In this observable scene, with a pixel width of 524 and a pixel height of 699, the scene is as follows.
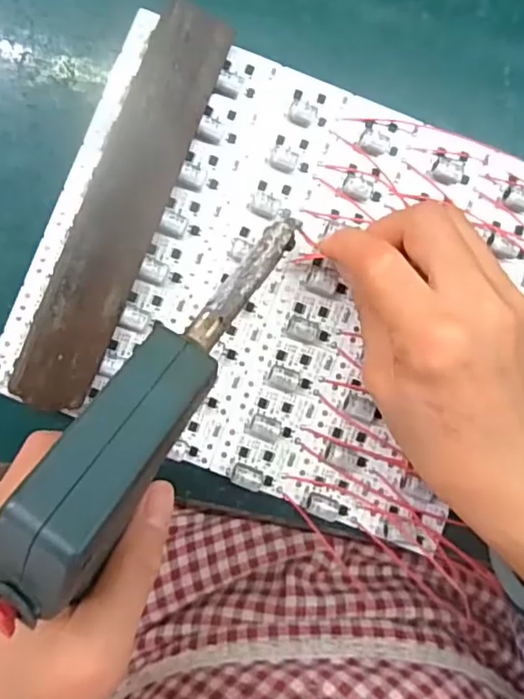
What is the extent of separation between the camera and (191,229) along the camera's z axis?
292 millimetres

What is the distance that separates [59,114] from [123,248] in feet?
0.26

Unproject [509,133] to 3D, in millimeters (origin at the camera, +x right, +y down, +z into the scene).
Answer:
(131, -117, 310)

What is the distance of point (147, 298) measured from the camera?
0.29 metres

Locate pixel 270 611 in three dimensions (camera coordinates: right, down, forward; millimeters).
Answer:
(2, 133, 356)

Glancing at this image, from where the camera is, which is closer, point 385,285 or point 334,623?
point 385,285

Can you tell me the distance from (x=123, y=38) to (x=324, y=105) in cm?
10.9

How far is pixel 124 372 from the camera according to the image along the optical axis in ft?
0.66

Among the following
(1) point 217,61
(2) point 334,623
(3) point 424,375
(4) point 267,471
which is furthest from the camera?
(2) point 334,623

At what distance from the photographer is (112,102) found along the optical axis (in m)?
0.28

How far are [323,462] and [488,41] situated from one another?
0.774ft

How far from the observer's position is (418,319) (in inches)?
9.04

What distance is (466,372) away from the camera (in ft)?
0.76

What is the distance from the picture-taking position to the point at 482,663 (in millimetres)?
370

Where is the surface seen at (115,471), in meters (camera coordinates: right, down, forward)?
(-0.044, 0.033, 0.182)

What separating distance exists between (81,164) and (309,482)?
195 mm

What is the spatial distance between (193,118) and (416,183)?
12.0cm

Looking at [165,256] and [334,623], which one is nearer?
[165,256]

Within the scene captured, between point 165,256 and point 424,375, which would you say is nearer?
point 424,375

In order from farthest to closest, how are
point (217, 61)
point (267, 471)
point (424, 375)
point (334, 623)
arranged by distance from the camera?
point (334, 623) > point (267, 471) > point (217, 61) > point (424, 375)

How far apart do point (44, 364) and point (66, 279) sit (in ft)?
0.13

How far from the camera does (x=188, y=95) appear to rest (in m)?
0.26

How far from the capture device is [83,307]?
0.27m
